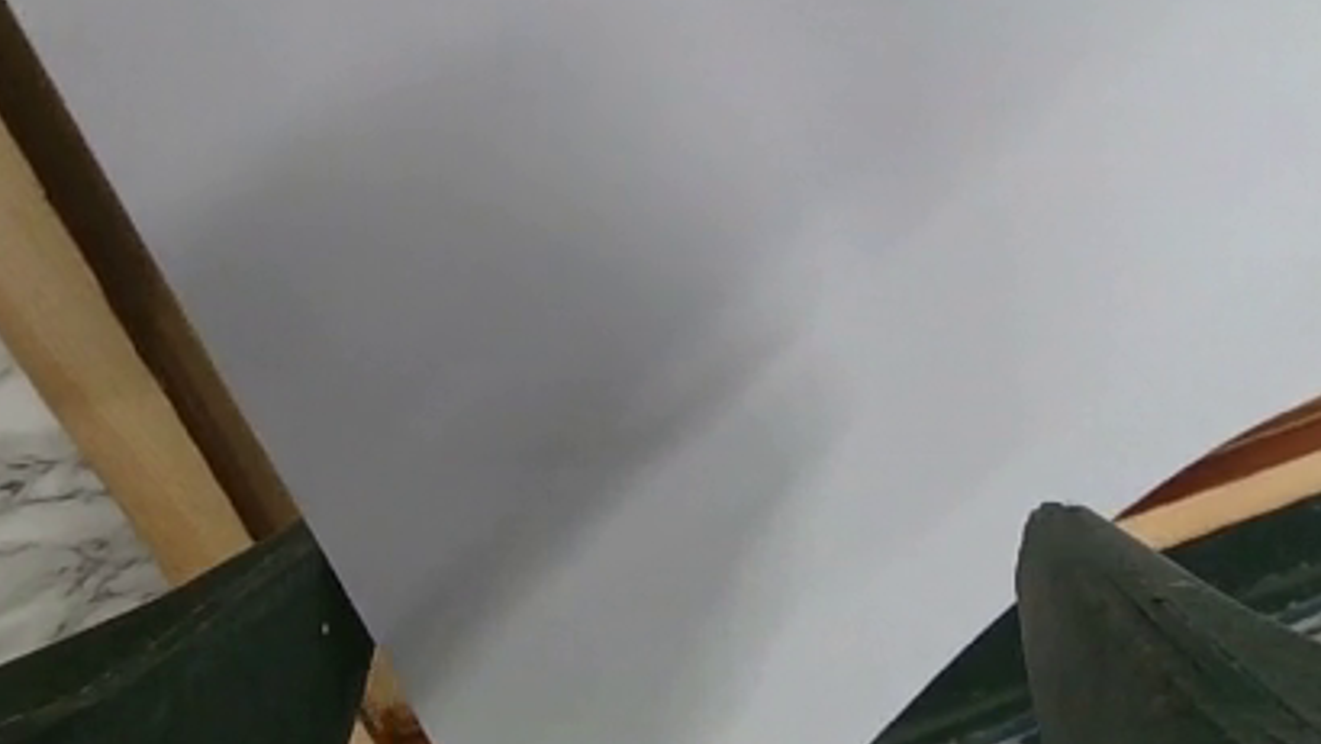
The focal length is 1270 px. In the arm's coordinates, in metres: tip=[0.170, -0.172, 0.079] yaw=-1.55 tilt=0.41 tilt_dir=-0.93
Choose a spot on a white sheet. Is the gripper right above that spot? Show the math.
White sheet: pixel (742, 95)
Going straight down, the gripper lands at: (581, 259)
Offset right in the picture ≈ 0.027 m
Offset up in the picture ≈ 0.024 m
Picture right, in the arm's axes = (cos(yaw), sin(yaw)) = (cos(-1.55), sin(-1.55)) = (0.021, -1.000)
Picture up, in the arm's axes = (-sin(yaw), cos(yaw)) = (1.000, 0.021)
Move = offset right · picture right + offset up · picture up = 0.027 · (0.021, -1.000) + 0.024 · (1.000, 0.021) = (0.025, -0.026) m
Target = tip + move = (0.170, -0.172) + (0.025, -0.026) = (0.195, -0.198) m
Distance to move = √(0.025² + (-0.026)²) = 0.036 m
Lined up (within 0.02 m)? 0.036 ≥ 0.02, so no
